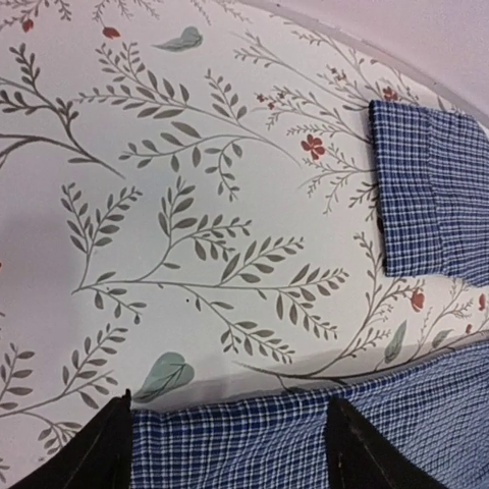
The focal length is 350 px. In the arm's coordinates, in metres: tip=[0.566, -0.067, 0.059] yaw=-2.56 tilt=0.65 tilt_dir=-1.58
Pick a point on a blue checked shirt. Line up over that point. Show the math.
Blue checked shirt: at (470, 413)
Going straight down, the gripper lands at: (178, 364)
Gap right in the picture ~ 0.261 m
Gap up in the picture ~ -0.096 m
Picture right, in the arm's axes = (cos(yaw), sin(yaw)) = (cos(-2.56), sin(-2.56)) = (-0.836, -0.549)
Picture up, in the arm's axes = (-sin(yaw), cos(yaw)) = (0.549, -0.836)
Move = gap right * picture right + gap up * picture up = 0.261 * (-0.836, -0.549) + (-0.096) * (0.549, -0.836) = (-0.271, -0.063) m
New position = tip + move = (0.566, -0.067) + (-0.271, -0.063) = (0.295, -0.130) m
Length of the move = sqrt((-0.271)**2 + (-0.063)**2) = 0.278 m
Lined up before the move (within 0.02 m)? 0.278 >= 0.02, so no
